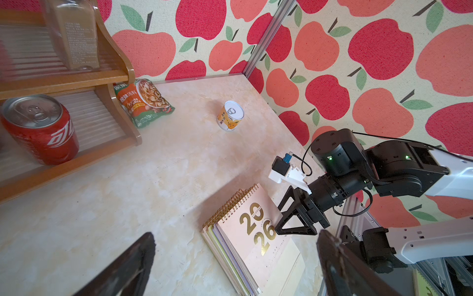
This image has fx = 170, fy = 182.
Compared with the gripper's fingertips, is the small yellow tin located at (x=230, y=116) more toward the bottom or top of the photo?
Top
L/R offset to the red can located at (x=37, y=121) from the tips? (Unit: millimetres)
Left by 261 mm
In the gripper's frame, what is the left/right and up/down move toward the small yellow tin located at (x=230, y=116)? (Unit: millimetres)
Left by 8 mm, then down by 71 mm
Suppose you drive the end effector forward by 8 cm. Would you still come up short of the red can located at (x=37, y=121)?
Yep
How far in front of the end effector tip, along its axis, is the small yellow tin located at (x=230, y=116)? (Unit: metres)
0.434 m
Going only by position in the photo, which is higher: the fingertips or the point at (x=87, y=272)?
The fingertips
